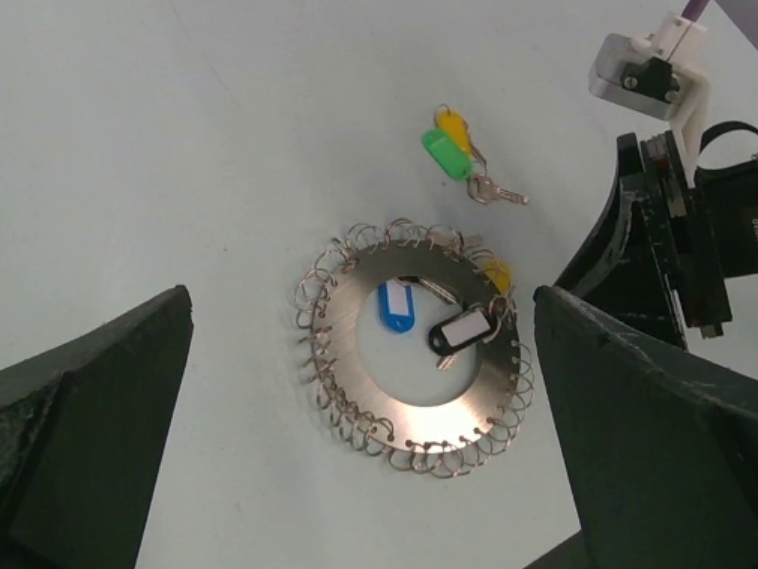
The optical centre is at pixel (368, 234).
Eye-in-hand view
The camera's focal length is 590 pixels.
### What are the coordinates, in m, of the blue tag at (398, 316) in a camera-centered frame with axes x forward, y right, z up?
(0.373, 0.019, -0.052)

